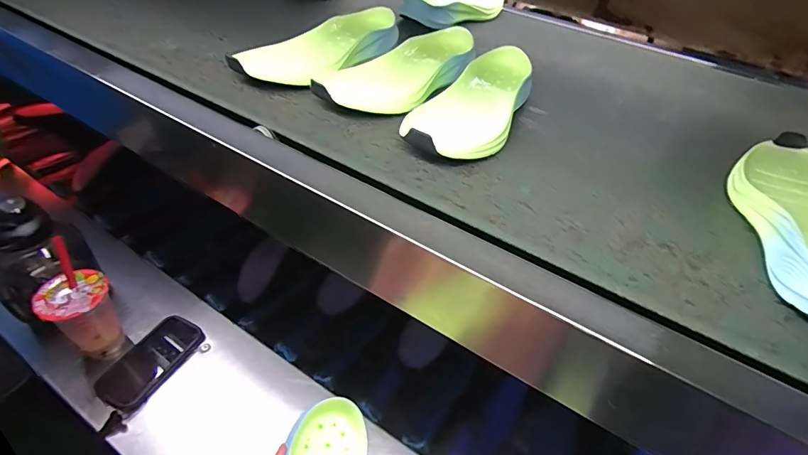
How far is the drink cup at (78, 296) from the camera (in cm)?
63.7
